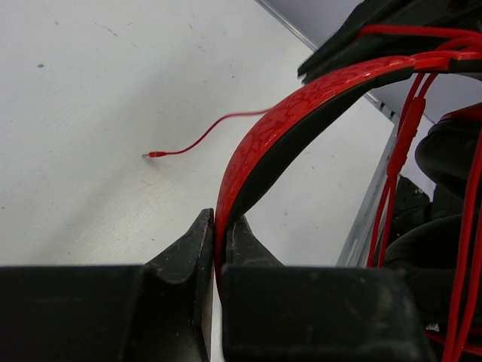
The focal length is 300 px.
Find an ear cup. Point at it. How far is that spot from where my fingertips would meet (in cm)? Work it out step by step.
Where the fingertips would meet: at (224, 217), depth ≈ 14.9 cm
Ear cup: at (444, 154), depth ≈ 13.5 cm
Ahead = object depth - fingertip depth = 13.5 - 14.9 = -1.4 cm
Right of the fingertips ≈ 10.2 cm
Down from the fingertips ≈ -3.0 cm
Distance = √(ahead² + right² + down²) = √((-1.4)² + 10.2² + (-3.0)²) = 10.7 cm
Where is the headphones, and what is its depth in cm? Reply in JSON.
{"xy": [275, 141], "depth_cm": 10.6}
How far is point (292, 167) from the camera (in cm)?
46.4
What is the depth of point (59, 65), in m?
0.376
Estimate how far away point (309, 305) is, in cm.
3.2
